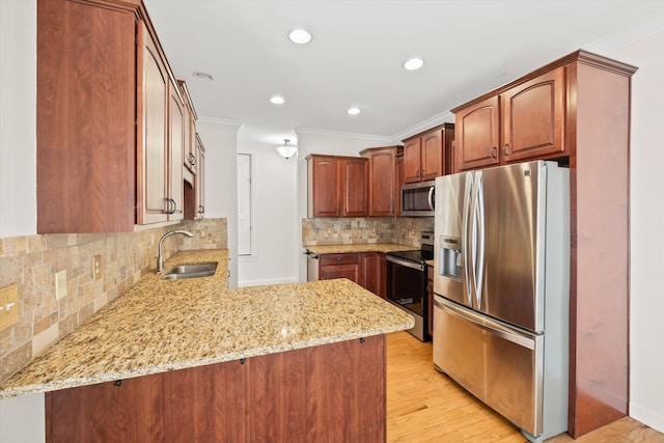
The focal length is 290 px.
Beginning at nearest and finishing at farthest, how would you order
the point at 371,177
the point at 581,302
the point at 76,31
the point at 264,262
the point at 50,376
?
the point at 50,376 < the point at 76,31 < the point at 581,302 < the point at 371,177 < the point at 264,262

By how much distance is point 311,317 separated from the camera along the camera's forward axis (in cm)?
124

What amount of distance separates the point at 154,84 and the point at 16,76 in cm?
42

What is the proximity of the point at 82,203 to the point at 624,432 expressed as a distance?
10.2 feet

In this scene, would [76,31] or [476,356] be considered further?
[476,356]

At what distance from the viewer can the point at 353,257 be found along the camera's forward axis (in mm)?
3836

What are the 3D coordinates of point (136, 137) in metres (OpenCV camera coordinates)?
(-0.71, -0.31, 1.05)

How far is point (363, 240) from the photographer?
15.1ft

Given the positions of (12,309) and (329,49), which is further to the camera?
(329,49)

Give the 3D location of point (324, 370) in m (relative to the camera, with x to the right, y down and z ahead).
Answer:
(-0.03, 0.63, 1.20)

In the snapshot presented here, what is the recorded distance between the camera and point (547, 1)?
5.44 feet

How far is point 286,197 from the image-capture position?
18.0 ft

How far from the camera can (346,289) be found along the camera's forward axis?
5.48 feet

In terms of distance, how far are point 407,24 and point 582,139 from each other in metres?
1.29

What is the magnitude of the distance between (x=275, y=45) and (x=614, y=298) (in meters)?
2.87

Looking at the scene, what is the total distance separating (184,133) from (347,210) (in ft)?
8.39

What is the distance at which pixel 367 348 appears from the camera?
49.7 inches

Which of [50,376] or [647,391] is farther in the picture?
[647,391]

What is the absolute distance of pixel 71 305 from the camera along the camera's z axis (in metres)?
1.12

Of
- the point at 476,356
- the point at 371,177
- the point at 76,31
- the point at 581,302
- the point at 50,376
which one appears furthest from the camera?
the point at 371,177

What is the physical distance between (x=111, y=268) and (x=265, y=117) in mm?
2747

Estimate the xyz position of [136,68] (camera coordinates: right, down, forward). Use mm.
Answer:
(-714, -557, 1047)

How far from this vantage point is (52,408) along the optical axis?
953 millimetres
